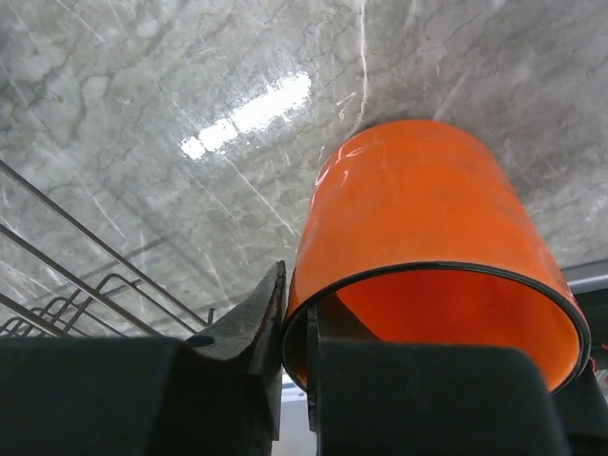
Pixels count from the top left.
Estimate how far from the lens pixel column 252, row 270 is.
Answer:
23.1 centimetres
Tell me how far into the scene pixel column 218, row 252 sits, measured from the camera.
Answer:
22.4 centimetres
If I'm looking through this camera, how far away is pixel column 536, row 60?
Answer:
13.0 centimetres
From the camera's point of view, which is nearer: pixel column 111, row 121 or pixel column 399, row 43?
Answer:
pixel column 399, row 43
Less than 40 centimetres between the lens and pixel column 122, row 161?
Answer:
yes
